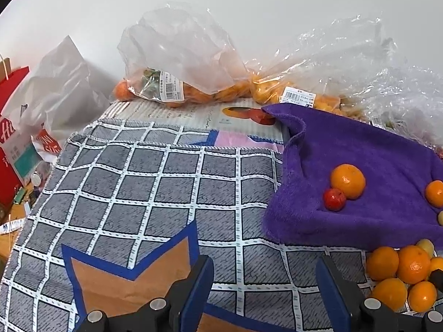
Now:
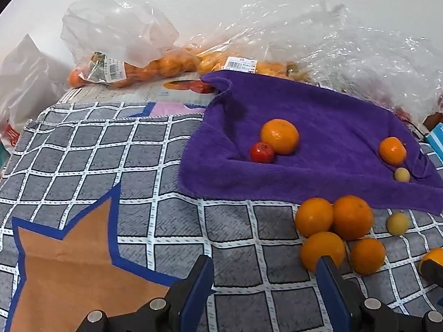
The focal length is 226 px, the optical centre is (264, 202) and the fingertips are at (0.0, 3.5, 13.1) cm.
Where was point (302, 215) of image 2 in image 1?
[372, 262]
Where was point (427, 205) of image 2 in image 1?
out of view
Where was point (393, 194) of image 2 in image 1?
[439, 238]
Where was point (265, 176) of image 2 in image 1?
[345, 227]
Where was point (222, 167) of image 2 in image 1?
[311, 218]
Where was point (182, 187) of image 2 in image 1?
[268, 233]
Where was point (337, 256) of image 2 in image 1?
[400, 298]
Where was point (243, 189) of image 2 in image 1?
[322, 236]
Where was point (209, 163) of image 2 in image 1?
[299, 213]
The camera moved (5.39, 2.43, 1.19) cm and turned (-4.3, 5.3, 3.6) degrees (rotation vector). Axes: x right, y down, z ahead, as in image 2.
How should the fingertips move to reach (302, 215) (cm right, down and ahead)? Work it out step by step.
In image 1: (372, 262)
Lens distortion: too large to triangulate
Estimated depth ≈ 18.2 cm
Right of the camera = (x − centre x) × depth / focal length = (302 − 264) × 18.2 / 226 = 3.1 cm
Down from the camera = (y − centre y) × depth / focal length = (215 − 202) × 18.2 / 226 = 1.0 cm
From the fingertips = (right, down, depth) − fingertips = (3.1, 1.0, 18.2) − (0.0, 3.5, 13.1) = (3.1, -2.5, 5.1) cm
Between the fingers? no
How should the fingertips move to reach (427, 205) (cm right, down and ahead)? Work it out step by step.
In image 1: out of view, so can't triangulate
Estimated depth ≈ 25.6 cm
Right of the camera ≈ 22.7 cm
Down from the camera ≈ 0.3 cm
From the fingertips = (right, down, depth) − fingertips = (22.7, 0.3, 25.6) − (0.0, 3.5, 13.1) = (22.7, -3.2, 12.5) cm
Between the fingers? no
